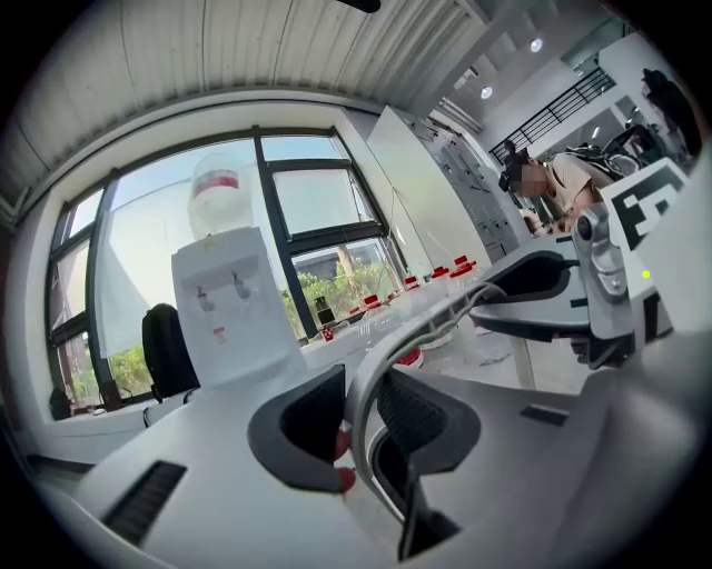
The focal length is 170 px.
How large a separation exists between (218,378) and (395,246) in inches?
56.59

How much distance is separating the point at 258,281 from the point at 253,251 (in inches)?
3.51

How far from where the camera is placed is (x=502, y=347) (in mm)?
594

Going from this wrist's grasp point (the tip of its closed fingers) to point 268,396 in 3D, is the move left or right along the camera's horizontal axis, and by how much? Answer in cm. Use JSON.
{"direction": "left", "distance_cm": 23.9}

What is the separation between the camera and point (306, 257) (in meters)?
1.200

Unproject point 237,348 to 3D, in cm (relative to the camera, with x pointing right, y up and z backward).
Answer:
(-31.6, -17.4, -36.9)

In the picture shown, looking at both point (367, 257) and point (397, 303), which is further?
point (367, 257)

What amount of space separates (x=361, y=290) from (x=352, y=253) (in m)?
0.313

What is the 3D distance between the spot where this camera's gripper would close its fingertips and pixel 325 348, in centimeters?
72.4

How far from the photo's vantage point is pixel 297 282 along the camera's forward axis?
1036 millimetres

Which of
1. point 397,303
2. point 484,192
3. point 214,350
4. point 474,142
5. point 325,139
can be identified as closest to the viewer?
point 214,350

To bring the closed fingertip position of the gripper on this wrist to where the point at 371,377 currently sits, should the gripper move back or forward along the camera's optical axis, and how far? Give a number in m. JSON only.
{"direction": "back", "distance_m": 0.027}

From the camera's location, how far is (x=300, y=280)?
1.137 meters

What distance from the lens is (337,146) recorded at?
5.369 ft

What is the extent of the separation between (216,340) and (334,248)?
106.7 centimetres

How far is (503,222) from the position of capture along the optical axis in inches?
42.82

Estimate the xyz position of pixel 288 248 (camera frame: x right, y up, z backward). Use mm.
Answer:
(-479, 235, -1100)

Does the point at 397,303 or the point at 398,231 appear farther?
the point at 398,231

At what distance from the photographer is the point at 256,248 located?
0.437m

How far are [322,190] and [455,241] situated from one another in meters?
1.185

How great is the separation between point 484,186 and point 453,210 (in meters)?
0.717

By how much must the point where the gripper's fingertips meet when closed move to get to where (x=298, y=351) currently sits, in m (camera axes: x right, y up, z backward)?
(-0.166, -0.132, -0.305)

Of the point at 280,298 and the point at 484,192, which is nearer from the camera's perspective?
the point at 280,298

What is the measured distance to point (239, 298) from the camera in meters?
0.400

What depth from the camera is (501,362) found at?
57.0cm

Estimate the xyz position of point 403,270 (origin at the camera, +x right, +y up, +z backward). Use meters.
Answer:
(0.394, 0.102, -1.435)

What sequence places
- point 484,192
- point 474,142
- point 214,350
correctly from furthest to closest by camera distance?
point 474,142 → point 484,192 → point 214,350
